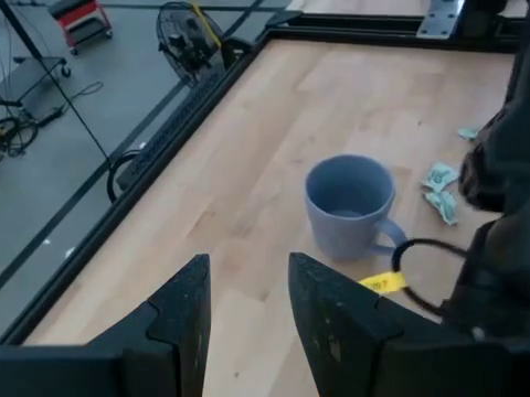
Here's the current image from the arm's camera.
Input: How far apart are the jaw tips and the mug in centimeters?
Output: 33.5
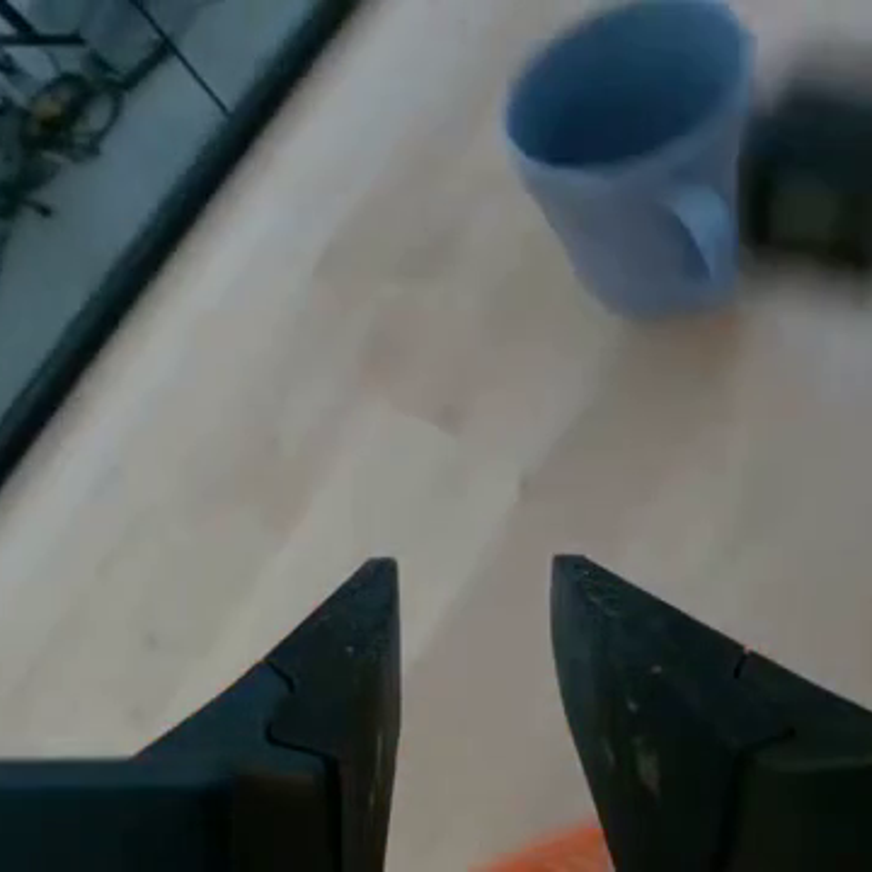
Input: How far apart are the jaw tips and the mug in centimeters?
Output: 27.2
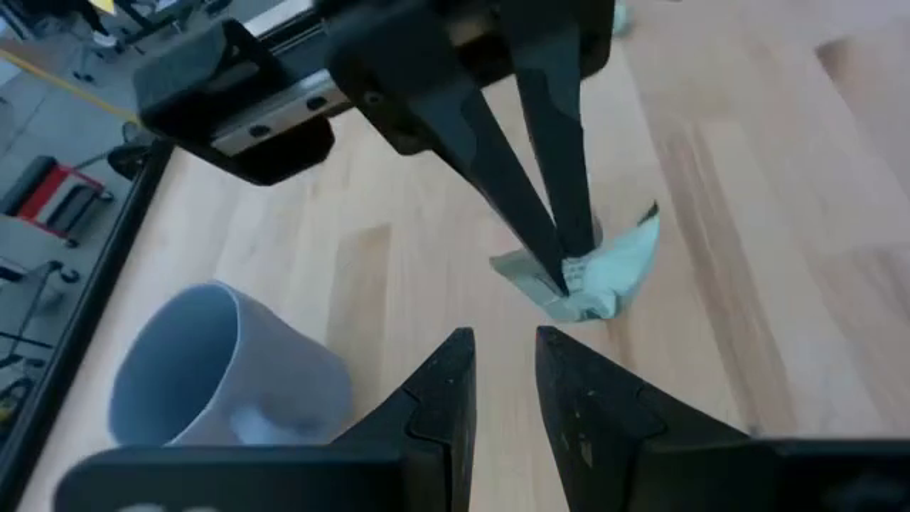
Input: How far apart are the jaw tips and the mug in centimeters?
Output: 14.9
